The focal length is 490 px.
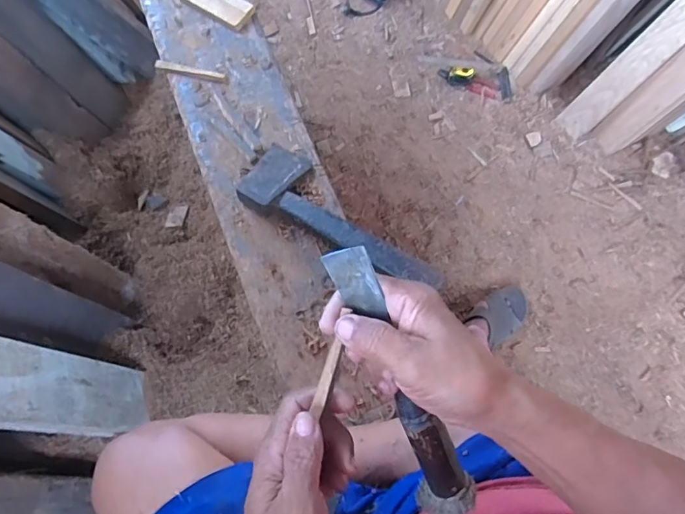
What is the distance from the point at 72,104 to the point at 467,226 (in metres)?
1.090

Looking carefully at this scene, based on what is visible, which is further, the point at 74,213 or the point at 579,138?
the point at 579,138

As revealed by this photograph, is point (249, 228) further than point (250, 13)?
No

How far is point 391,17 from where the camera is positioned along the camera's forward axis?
62.92 inches

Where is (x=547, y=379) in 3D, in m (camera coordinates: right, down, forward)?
(0.523, 0.311, 1.265)

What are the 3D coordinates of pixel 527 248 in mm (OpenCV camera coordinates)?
(502, -24, 1345)

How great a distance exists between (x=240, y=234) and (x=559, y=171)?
41.11 inches

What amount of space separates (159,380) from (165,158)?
63.3 centimetres

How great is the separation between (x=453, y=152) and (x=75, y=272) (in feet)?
3.398

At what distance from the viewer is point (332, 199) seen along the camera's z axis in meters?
0.747

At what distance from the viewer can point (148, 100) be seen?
55.60 inches

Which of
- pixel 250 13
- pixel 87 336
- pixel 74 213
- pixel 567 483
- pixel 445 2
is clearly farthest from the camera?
pixel 445 2

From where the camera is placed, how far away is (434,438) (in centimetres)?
37.9

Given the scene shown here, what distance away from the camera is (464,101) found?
4.854 feet

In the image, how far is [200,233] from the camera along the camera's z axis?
4.053ft

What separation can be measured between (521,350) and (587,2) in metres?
0.890

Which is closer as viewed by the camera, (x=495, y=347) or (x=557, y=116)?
(x=495, y=347)

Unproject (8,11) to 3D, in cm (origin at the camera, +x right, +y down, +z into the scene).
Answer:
(-73.5, -53.9, 107.8)

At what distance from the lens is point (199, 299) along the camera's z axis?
114.4 centimetres

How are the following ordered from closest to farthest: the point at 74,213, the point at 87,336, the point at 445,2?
the point at 87,336 → the point at 74,213 → the point at 445,2

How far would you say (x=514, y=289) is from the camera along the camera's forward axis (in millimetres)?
1317

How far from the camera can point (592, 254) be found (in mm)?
1331

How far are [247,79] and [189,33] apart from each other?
0.149 metres
